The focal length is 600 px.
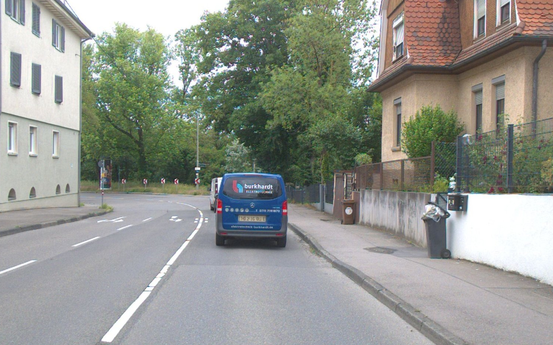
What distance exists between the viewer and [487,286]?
8800 millimetres

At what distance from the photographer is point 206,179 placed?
74016 millimetres

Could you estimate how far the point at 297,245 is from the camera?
52.0ft

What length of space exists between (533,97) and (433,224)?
522 cm

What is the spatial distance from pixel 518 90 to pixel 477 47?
3.01m

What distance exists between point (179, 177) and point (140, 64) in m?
14.1

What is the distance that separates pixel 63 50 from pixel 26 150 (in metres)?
8.07

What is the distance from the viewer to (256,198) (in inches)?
575

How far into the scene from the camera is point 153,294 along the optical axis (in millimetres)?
8345

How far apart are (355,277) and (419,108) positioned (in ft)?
36.7

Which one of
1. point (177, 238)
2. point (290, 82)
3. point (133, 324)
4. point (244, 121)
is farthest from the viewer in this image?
point (244, 121)

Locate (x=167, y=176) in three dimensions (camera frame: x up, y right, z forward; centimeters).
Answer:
(-53, -1354, 7427)

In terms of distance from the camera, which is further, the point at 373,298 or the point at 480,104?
the point at 480,104

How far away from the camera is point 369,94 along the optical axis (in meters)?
29.8

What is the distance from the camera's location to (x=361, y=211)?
2215cm

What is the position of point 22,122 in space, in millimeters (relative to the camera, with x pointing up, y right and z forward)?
(2291, -12268, 28582)

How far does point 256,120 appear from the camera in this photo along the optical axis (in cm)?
4664

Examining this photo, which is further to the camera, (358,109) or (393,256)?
(358,109)

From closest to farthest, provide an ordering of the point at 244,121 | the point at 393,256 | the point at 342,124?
the point at 393,256
the point at 342,124
the point at 244,121

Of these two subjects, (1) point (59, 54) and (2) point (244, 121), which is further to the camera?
(2) point (244, 121)

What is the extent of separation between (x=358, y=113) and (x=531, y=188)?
59.7 ft

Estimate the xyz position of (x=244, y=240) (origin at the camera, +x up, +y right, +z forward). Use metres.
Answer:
(-1.59, -0.80, 14.78)

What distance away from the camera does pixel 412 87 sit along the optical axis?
67.7 feet
